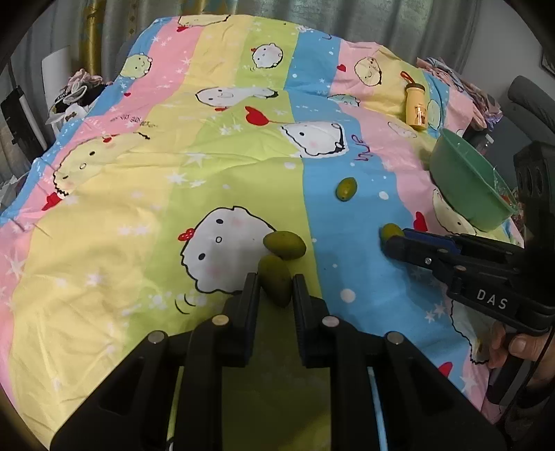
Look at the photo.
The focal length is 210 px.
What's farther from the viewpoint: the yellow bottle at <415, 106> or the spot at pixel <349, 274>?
The yellow bottle at <415, 106>

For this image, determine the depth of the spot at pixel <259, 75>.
0.430 m

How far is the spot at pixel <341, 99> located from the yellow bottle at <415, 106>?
0.222 m

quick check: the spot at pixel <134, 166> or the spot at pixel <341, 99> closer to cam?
The spot at pixel <134, 166>

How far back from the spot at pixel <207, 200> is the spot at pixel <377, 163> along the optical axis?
0.080 m

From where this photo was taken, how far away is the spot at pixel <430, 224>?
0.201 m

